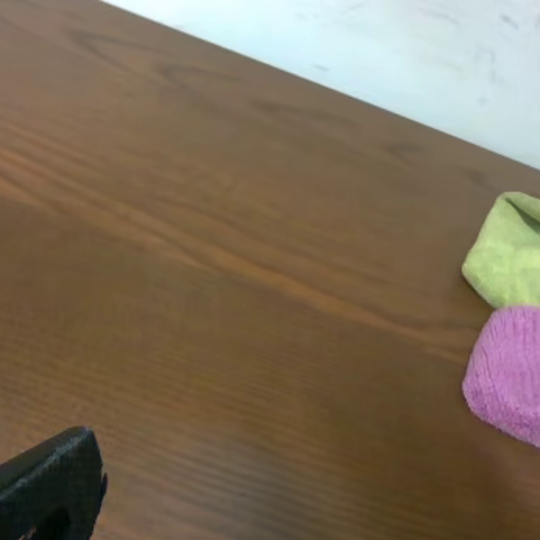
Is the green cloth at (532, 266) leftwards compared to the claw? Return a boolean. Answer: False
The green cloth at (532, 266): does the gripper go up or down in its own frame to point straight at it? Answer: Down.
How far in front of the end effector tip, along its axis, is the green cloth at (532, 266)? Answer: Roughly 28.4 centimeters.
